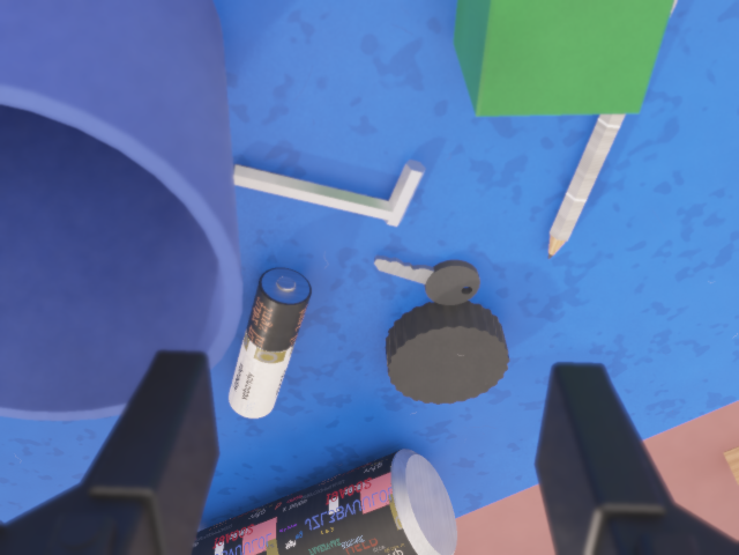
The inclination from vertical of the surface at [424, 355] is 90°.
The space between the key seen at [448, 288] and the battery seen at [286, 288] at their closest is 23 mm.
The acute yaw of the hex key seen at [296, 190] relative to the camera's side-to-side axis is 19°.
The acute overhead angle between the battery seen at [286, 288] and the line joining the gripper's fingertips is 74°.
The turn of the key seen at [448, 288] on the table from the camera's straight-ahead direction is 78°.
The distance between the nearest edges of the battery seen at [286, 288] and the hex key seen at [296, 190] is 31 mm.
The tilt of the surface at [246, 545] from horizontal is 84°.
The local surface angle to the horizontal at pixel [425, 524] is 89°.
